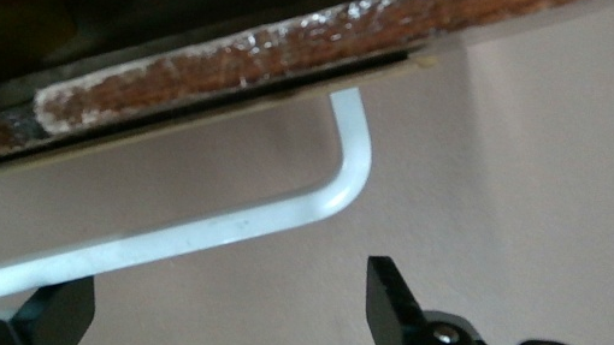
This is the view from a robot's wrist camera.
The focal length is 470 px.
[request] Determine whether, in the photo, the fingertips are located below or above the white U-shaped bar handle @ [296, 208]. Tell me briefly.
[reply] The fingertips appear below the white U-shaped bar handle @ [296, 208] in the photo.
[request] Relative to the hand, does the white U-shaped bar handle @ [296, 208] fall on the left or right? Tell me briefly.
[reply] From the hand's current position, the white U-shaped bar handle @ [296, 208] is to the right.
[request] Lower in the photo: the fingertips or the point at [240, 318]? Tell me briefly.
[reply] The point at [240, 318] is lower in the photo.
